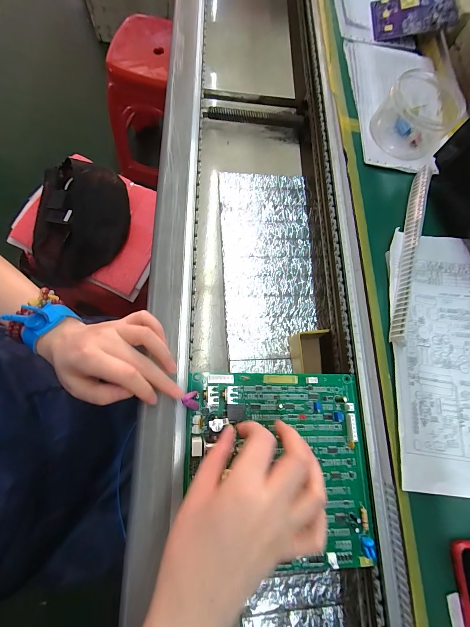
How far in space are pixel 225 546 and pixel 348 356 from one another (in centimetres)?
23.3

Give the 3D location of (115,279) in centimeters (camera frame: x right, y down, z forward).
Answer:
(-25.5, -7.4, 59.0)

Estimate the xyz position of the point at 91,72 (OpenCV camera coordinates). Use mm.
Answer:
(-818, -1379, 1542)

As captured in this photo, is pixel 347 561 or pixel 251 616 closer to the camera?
pixel 347 561

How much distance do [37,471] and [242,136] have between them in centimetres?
59.2

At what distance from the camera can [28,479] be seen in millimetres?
261

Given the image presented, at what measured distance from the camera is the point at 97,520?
36.9 centimetres

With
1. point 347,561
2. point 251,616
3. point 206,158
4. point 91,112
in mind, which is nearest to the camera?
point 347,561

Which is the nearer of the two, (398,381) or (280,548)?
(280,548)

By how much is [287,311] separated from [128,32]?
97.9cm

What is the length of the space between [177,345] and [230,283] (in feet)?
0.559

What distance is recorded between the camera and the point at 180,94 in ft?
1.306

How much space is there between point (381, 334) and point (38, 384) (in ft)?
1.357

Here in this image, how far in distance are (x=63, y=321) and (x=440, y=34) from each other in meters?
0.711

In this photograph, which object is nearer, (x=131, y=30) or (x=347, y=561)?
(x=347, y=561)

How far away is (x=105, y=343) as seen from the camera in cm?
24.0

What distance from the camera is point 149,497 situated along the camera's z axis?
25.8cm

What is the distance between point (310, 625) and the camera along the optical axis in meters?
0.334

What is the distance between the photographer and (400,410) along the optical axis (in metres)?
0.298

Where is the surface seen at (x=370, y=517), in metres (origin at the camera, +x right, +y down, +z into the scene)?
(0.136, 0.206, 0.293)

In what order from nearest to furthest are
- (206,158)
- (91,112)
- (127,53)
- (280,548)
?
(280,548) < (206,158) < (127,53) < (91,112)

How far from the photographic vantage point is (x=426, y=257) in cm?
35.9

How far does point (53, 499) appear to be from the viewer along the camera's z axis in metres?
0.324
